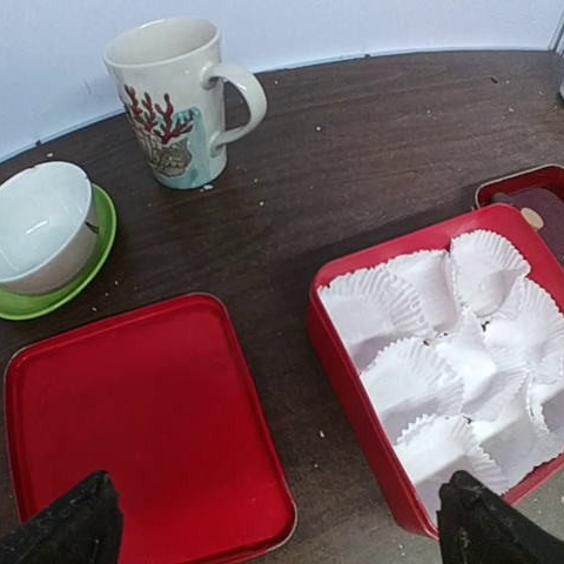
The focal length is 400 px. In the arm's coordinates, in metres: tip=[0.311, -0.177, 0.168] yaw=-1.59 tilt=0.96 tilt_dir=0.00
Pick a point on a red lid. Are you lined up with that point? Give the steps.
Red lid: pixel (141, 396)
Where the gripper would land if it went straight down: (284, 503)
Gap right in the image ≈ -0.100 m
Gap up in the image ≈ 0.069 m
Image right, in the arm's axes = (cos(yaw), sin(yaw)) = (cos(-1.59), sin(-1.59)) = (-0.019, -1.000)
Image up, in the arm's axes = (-sin(yaw), cos(yaw)) = (1.000, -0.019)
Move = gap right · image right + gap up · image up = -0.100 · (-0.019, -1.000) + 0.069 · (1.000, -0.019) = (0.071, 0.099) m
Goal = tip + move = (0.311, -0.177) + (0.071, 0.099) = (0.382, -0.078) m
Length of the move = √(0.071² + 0.099²) = 0.122 m
Lined up (within 0.02 m)? 0.122 ≥ 0.02, so no
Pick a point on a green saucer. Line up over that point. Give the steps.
Green saucer: pixel (11, 306)
Where the gripper would land if it went straight down: (284, 503)
Gap right in the image ≈ -0.229 m
Gap up in the image ≈ 0.132 m
Image right, in the arm's axes = (cos(yaw), sin(yaw)) = (cos(-1.59), sin(-1.59)) = (-0.019, -1.000)
Image up, in the arm's axes = (-sin(yaw), cos(yaw)) = (1.000, -0.019)
Move = gap right · image right + gap up · image up = -0.229 · (-0.019, -1.000) + 0.132 · (1.000, -0.019) = (0.136, 0.226) m
Goal = tip + move = (0.311, -0.177) + (0.136, 0.226) = (0.447, 0.049) m
Length of the move = √(0.136² + 0.226²) = 0.264 m
Lined up already (within 0.02 m)? 0.264 ≥ 0.02, so no
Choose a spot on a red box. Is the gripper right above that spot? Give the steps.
Red box: pixel (496, 217)
Where the gripper would land if it went straight down: (284, 503)
Gap right in the image ≈ 0.169 m
Gap up in the image ≈ 0.192 m
Image right, in the arm's axes = (cos(yaw), sin(yaw)) = (cos(-1.59), sin(-1.59)) = (-0.019, -1.000)
Image up, in the arm's axes = (-sin(yaw), cos(yaw)) = (1.000, -0.019)
Move = gap right · image right + gap up · image up = 0.169 · (-0.019, -1.000) + 0.192 · (1.000, -0.019) = (0.189, -0.173) m
Goal = tip + move = (0.311, -0.177) + (0.189, -0.173) = (0.500, -0.350) m
Length of the move = √(0.189² + (-0.173)²) = 0.256 m
Lined up (within 0.02 m)? 0.256 ≥ 0.02, so no
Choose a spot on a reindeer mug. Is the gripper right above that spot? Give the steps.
Reindeer mug: pixel (167, 69)
Where the gripper would land if it went straight down: (284, 503)
Gap right in the image ≈ -0.079 m
Gap up in the image ≈ 0.252 m
Image right, in the arm's axes = (cos(yaw), sin(yaw)) = (cos(-1.59), sin(-1.59)) = (-0.019, -1.000)
Image up, in the arm's axes = (-sin(yaw), cos(yaw)) = (1.000, -0.019)
Move = gap right · image right + gap up · image up = -0.079 · (-0.019, -1.000) + 0.252 · (1.000, -0.019) = (0.254, 0.074) m
Goal = tip + move = (0.311, -0.177) + (0.254, 0.074) = (0.565, -0.103) m
Length of the move = √(0.254² + 0.074²) = 0.265 m
Lined up (within 0.02 m)? 0.265 ≥ 0.02, so no
